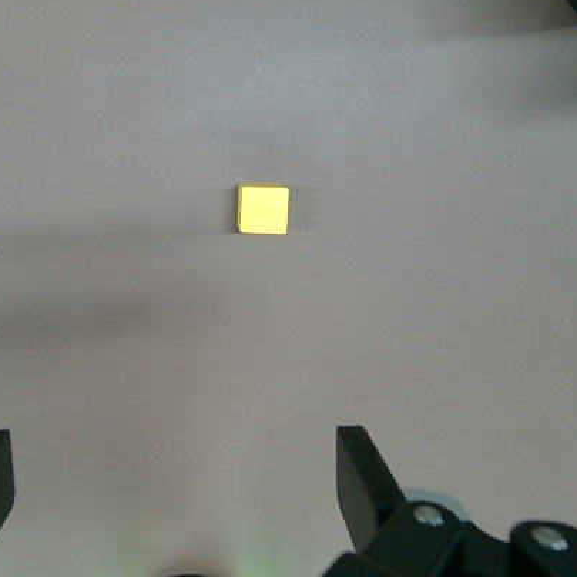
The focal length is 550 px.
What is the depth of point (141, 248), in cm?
64.4
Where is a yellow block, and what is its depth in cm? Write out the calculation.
Location: (262, 210)
Edge pixels: (238, 209), (288, 209)
Span in pixels = 288 − 238 = 50 px
Real span ≈ 5.3 cm
Depth = focal length × real span ÷ span in pixels = 550 × 5.3 ÷ 50 = 58.3 cm
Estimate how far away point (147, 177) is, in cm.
62.9
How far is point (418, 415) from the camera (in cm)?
68.8
